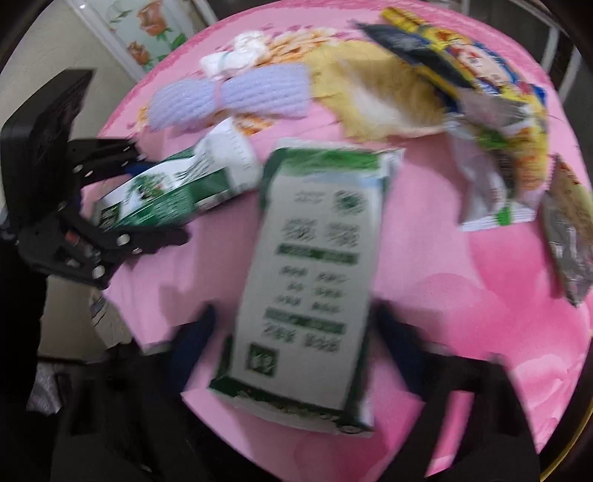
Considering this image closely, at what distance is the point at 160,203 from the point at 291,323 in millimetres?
112

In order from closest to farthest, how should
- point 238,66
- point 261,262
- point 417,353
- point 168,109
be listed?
1. point 417,353
2. point 261,262
3. point 168,109
4. point 238,66

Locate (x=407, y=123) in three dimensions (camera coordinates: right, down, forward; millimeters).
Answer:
(86, -91, 144)

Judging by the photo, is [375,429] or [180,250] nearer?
[375,429]

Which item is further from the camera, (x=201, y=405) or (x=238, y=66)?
(x=238, y=66)

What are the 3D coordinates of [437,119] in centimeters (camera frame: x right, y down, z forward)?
(11.3, -9.7, 13.7)

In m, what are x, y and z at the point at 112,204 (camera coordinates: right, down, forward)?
(-0.150, -0.030, 0.138)

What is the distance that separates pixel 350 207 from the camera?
0.322ft

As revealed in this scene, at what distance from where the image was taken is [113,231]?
10.9cm

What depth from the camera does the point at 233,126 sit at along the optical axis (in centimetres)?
15.4

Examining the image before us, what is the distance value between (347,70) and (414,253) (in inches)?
7.40

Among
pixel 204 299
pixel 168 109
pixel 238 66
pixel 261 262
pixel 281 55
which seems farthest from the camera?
pixel 281 55

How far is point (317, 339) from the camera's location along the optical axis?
0.278ft

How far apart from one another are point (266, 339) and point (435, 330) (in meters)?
0.088

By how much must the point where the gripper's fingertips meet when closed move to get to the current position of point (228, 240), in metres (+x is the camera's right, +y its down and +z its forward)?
(-0.044, -0.037, 0.012)

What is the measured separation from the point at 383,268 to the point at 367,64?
207mm

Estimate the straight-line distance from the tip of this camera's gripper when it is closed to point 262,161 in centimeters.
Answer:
10.2

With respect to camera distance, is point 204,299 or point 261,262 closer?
point 261,262

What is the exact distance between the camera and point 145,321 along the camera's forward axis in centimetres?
13.8

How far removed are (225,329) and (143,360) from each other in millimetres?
62

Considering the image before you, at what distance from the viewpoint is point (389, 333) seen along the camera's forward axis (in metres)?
0.087

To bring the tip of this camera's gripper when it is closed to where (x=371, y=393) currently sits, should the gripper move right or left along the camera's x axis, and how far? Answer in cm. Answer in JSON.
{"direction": "right", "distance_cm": 3.8}

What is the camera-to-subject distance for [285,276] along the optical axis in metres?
0.096

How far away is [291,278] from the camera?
95 mm

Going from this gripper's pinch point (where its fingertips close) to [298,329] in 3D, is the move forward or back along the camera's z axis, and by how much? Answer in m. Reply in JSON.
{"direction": "back", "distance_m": 0.041}

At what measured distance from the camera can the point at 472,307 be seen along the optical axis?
9.6 cm

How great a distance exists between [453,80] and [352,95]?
0.308 feet
